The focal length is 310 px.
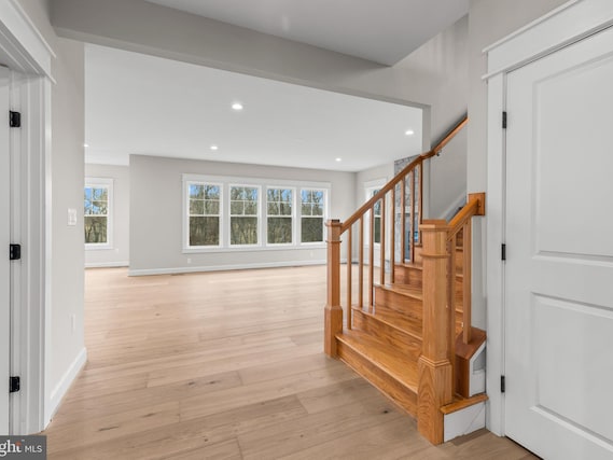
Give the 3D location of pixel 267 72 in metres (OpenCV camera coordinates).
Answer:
(-0.30, -1.21, 2.40)

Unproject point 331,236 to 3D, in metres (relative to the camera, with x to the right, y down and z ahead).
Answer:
(0.21, 0.05, 2.61)

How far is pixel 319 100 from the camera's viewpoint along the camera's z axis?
3820mm

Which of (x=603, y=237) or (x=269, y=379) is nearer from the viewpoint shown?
(x=603, y=237)

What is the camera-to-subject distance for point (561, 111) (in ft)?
4.48

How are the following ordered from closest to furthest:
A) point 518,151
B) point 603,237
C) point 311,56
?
point 603,237 → point 518,151 → point 311,56

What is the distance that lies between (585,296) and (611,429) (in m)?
0.53

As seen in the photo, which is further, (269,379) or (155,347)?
(155,347)

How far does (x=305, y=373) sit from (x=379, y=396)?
0.60m

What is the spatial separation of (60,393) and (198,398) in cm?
85

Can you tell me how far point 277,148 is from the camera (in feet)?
20.2

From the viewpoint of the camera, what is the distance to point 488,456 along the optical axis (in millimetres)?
1474

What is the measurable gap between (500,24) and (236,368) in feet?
9.27

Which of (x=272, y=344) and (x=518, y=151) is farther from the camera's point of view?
(x=272, y=344)

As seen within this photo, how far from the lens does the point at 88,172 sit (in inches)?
303

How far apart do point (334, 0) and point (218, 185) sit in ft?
19.7

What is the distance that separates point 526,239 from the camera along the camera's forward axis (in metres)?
1.51

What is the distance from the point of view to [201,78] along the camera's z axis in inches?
127

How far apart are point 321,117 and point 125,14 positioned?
2.79 meters

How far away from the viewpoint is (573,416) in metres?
1.34

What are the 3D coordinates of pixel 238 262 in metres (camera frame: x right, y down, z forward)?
(-1.66, 0.79, 7.67)

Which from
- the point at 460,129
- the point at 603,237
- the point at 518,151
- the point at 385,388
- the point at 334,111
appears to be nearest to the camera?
the point at 603,237

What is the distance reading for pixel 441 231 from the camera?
60.8 inches
